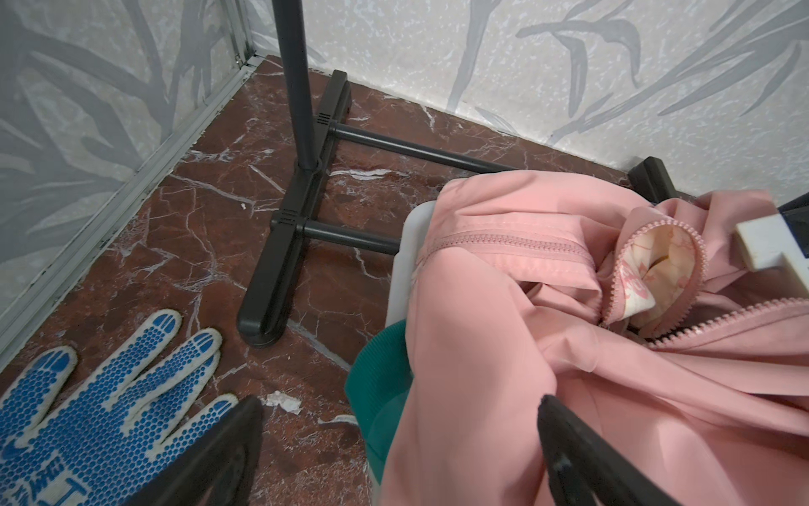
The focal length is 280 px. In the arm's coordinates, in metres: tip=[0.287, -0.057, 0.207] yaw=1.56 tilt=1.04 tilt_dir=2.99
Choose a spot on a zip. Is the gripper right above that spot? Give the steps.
Zip: pixel (678, 340)
Where the gripper would land: (353, 429)
Gap right in the picture ≈ 0.182 m
Gap up in the picture ≈ 0.041 m
Picture right, in the arm's axes = (cos(yaw), sin(yaw)) = (cos(1.56), sin(1.56)) = (0.011, 1.000)
Picture up, in the arm's axes = (-sin(yaw), cos(yaw)) = (-1.000, 0.011)
Move = gap right * picture right + gap up * picture up = 0.182 * (0.011, 1.000) + 0.041 * (-1.000, 0.011) = (-0.039, 0.182) m
Target = tip + move = (0.287, -0.057) + (-0.039, 0.182) = (0.248, 0.125) m
Length of the move = sqrt((-0.039)^2 + 0.182^2) = 0.186 m
Lined up (within 0.02 m)? 0.186 >= 0.02, so no
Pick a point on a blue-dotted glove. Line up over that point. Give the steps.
Blue-dotted glove: pixel (85, 456)
Where the gripper would land: (353, 429)
Gap right in the picture ≈ -0.196 m
Gap up in the picture ≈ -0.017 m
Picture right, in the arm's axes = (cos(yaw), sin(yaw)) = (cos(1.56), sin(1.56)) = (0.011, 1.000)
Picture up, in the arm's axes = (-sin(yaw), cos(yaw)) = (-1.000, 0.011)
Move = gap right * picture right + gap up * picture up = -0.196 * (0.011, 1.000) + (-0.017) * (-1.000, 0.011) = (0.015, -0.196) m
Target = tip + move = (0.287, -0.057) + (0.015, -0.196) = (0.302, -0.253) m
Length of the move = sqrt(0.015^2 + (-0.196)^2) = 0.197 m
Lined up before moving (within 0.02 m)? 0.197 >= 0.02, so no
